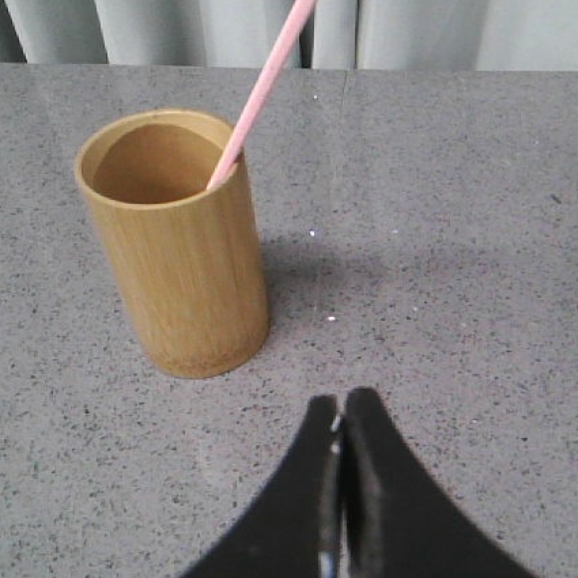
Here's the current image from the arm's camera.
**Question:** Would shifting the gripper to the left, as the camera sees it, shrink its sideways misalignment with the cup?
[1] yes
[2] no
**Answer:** [1] yes

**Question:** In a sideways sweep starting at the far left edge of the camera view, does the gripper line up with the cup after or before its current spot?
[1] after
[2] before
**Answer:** [2] before

